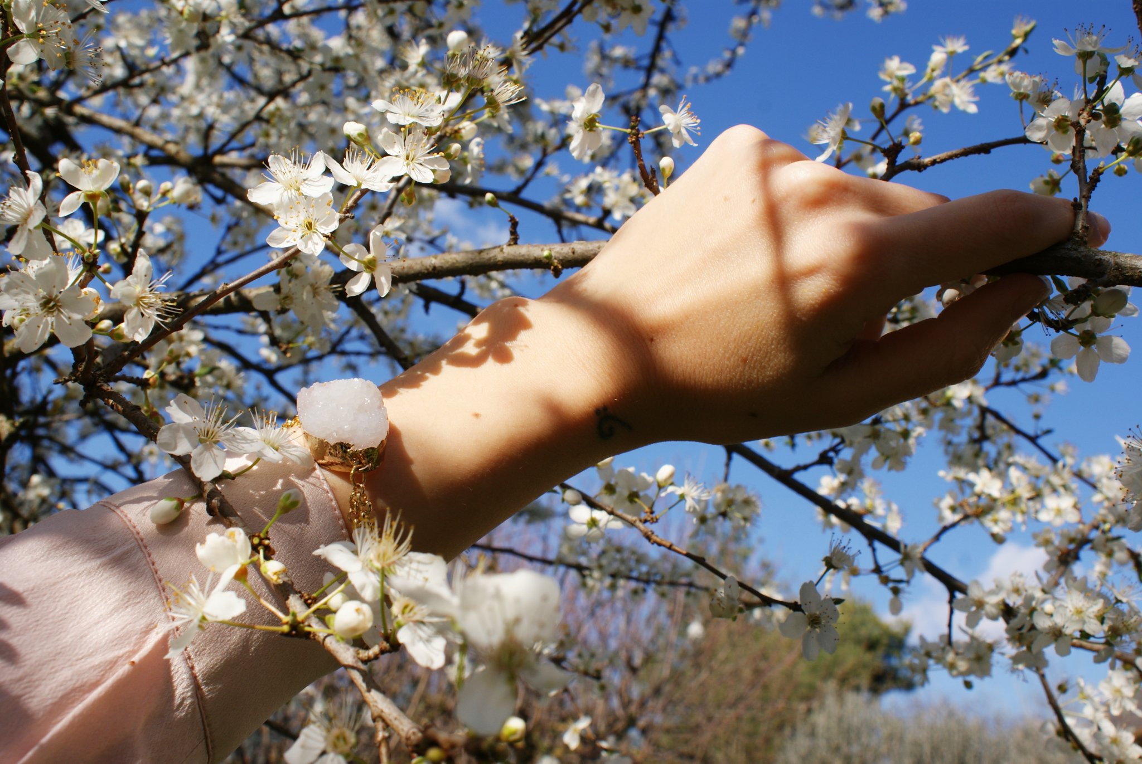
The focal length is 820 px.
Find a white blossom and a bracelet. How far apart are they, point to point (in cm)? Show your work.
White blossom: at (200, 435), depth: about 26.3 cm
Bracelet: at (346, 434), depth: about 26.1 cm
Gap across the image: about 4.7 cm
Depth gap = 26.3 - 26.1 = 0.2 cm
Straight-line distance = sqrt(gap across the image^2 + depth gap^2) = sqrt(4.7^2 + 0.2^2) = 4.7 cm
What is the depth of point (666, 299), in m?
0.290
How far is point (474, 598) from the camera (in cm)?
17.7
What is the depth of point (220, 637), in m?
0.238
